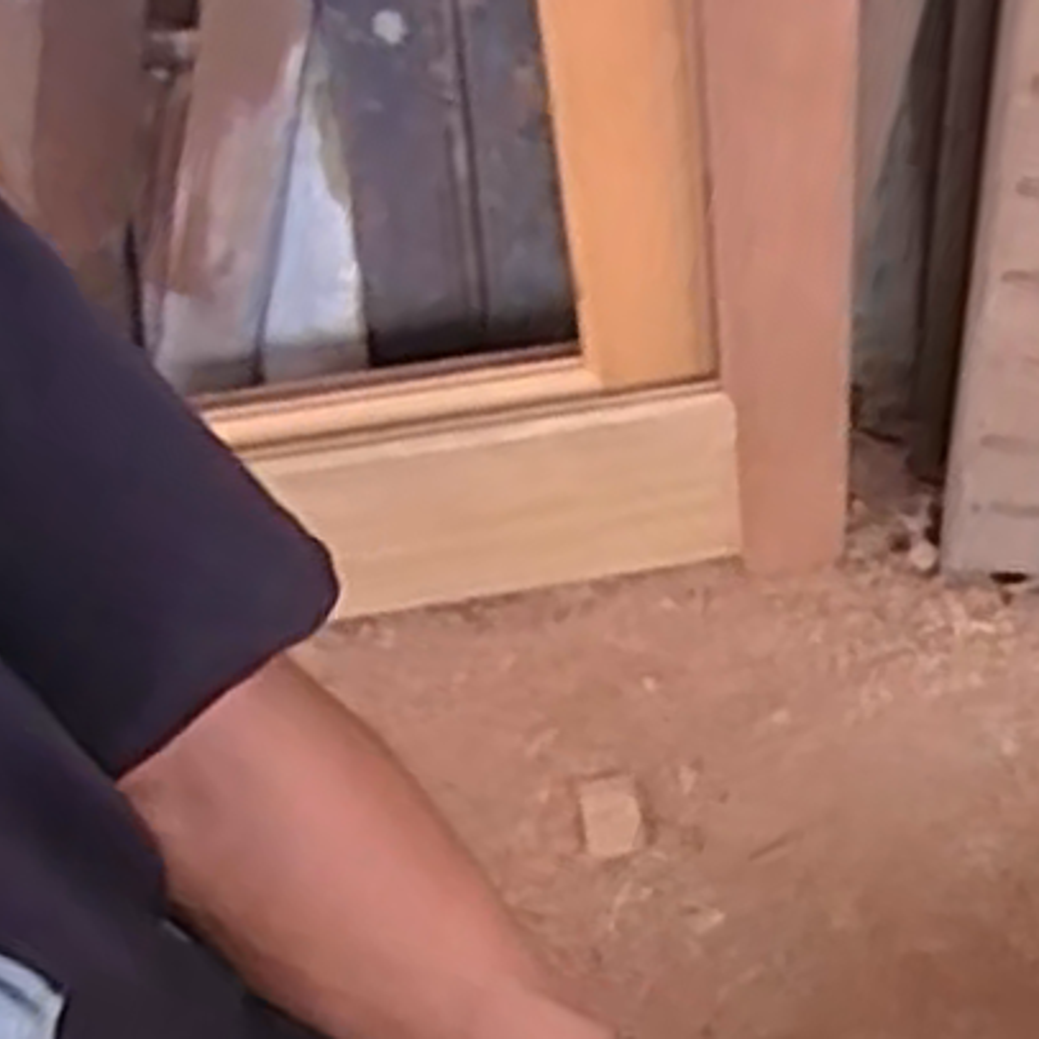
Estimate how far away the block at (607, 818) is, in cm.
147.5
